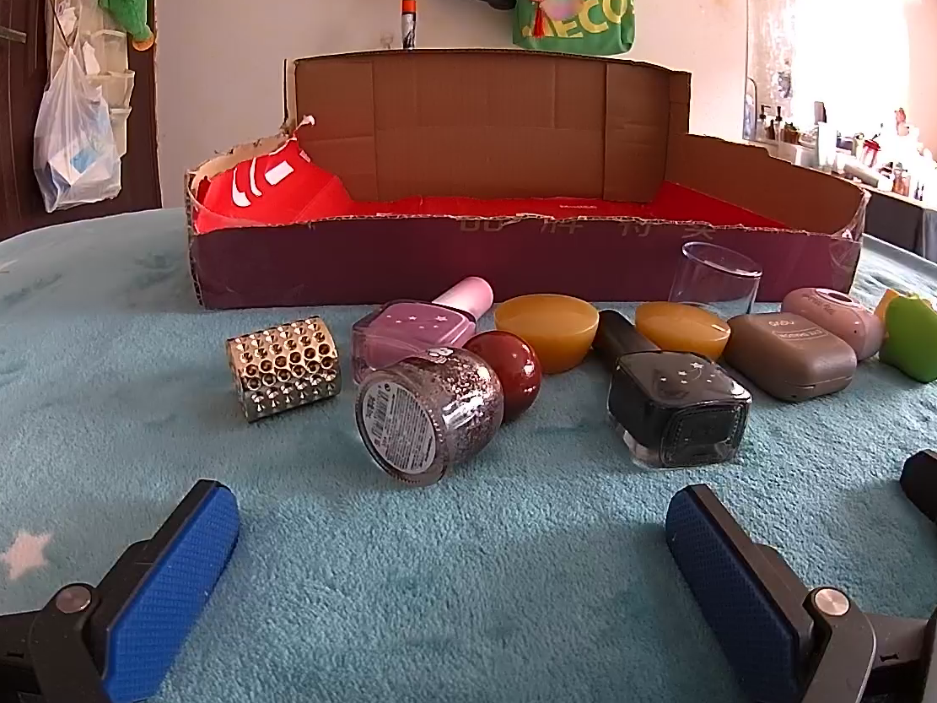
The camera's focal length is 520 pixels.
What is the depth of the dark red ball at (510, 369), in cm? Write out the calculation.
Physical span: about 2.5 cm
Edges: (489, 330), (529, 406)
Span in the image = sqrt((529 - 489)^2 + (406 - 330)^2) = 86 px
Depth = focal length * physical span / span in the image = 520 * 2.5 / 86 = 15.1 cm
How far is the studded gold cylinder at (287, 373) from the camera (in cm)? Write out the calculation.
Physical span: about 2.4 cm
Edges: (273, 326), (298, 406)
Span in the image = sqrt((298 - 273)^2 + (406 - 326)^2) = 84 px
Depth = focal length * physical span / span in the image = 520 * 2.4 / 84 = 14.9 cm
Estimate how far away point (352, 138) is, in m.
0.426
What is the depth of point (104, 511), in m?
0.102
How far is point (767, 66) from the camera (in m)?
1.261
